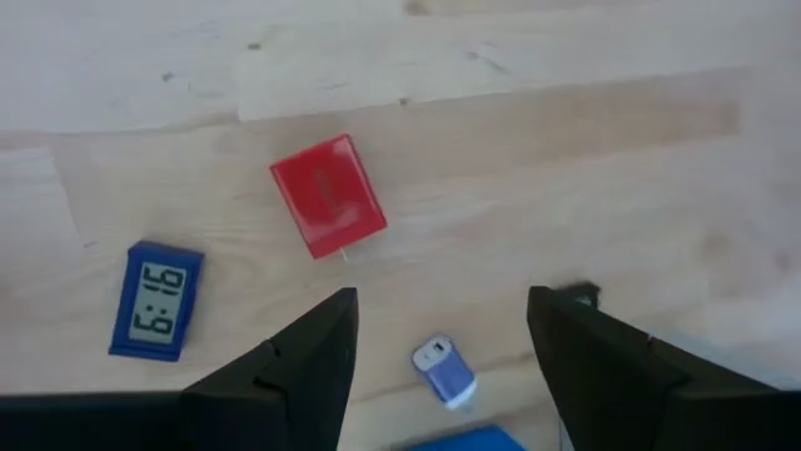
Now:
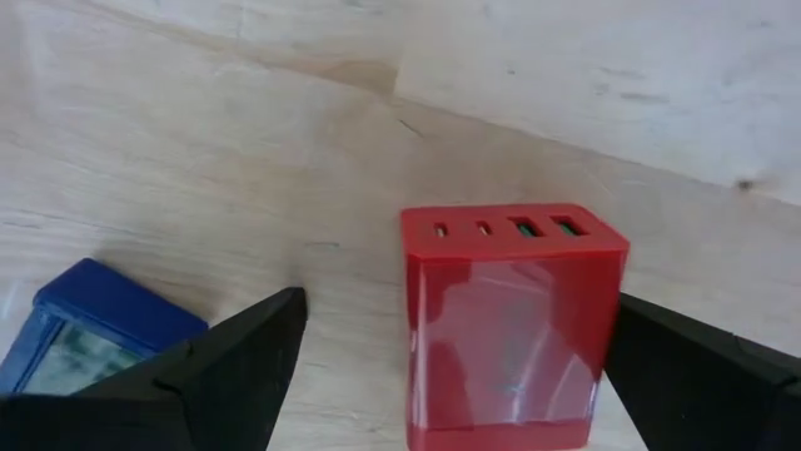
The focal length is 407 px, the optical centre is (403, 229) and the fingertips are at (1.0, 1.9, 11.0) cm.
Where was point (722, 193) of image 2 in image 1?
[395, 108]
